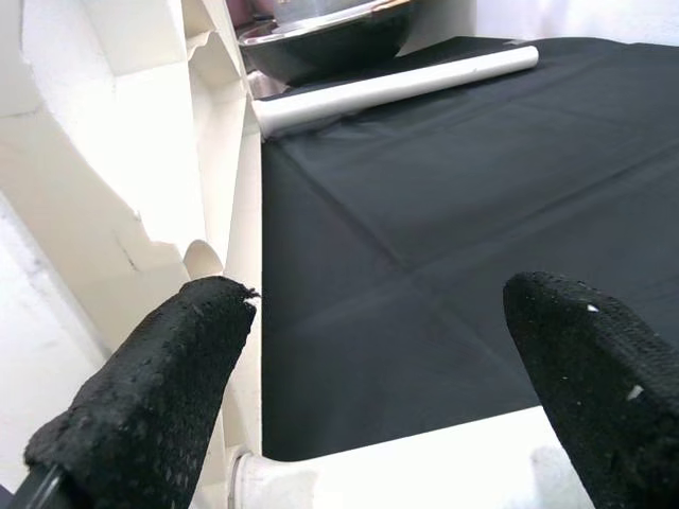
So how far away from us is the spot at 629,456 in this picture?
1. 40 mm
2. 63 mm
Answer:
2
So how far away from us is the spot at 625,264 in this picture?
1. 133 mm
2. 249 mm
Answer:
2
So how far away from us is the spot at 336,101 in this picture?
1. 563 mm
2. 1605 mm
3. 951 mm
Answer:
1
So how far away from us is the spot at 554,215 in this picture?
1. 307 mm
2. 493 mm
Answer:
1
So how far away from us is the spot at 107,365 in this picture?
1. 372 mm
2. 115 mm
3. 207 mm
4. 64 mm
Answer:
4
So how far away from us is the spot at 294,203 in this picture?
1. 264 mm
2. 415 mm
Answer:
2
